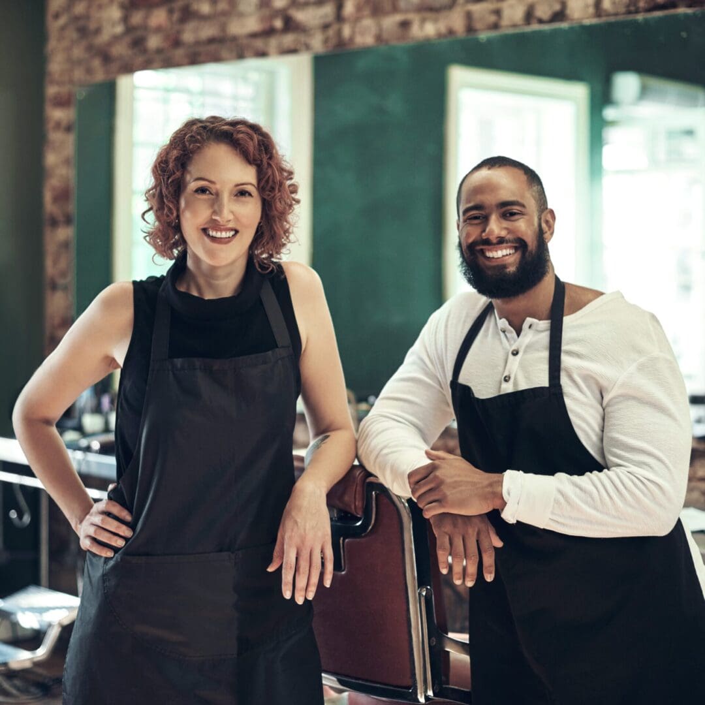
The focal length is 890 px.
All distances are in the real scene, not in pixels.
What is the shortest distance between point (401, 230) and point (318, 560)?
6.68ft

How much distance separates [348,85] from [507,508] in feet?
7.88

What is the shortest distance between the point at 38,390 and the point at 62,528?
2868 millimetres

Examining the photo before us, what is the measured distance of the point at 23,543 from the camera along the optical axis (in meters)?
4.21

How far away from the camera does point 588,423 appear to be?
5.23 ft

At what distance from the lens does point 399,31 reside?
3463 millimetres

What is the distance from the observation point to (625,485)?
4.90ft

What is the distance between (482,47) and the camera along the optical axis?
10.7 feet

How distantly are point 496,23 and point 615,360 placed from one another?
2.08 metres

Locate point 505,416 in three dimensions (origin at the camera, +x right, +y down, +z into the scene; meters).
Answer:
(0.28, 0.12, 1.65)

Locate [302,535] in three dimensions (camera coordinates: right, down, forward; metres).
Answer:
(-0.09, 0.32, 1.54)

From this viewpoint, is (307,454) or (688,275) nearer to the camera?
(307,454)

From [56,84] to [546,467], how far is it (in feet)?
11.7

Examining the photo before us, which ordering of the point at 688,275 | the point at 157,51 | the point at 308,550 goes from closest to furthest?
the point at 308,550, the point at 688,275, the point at 157,51

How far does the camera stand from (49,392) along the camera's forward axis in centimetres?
177

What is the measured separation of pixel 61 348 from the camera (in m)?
1.74

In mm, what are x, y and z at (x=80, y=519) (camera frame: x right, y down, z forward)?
(-553, 339, 1808)

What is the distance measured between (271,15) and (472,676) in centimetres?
298

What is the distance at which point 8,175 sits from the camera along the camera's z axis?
4.23 m

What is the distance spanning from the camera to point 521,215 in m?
1.73

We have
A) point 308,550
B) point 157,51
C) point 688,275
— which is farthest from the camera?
point 157,51

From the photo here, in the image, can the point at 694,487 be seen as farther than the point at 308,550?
Yes

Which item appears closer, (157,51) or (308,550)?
(308,550)
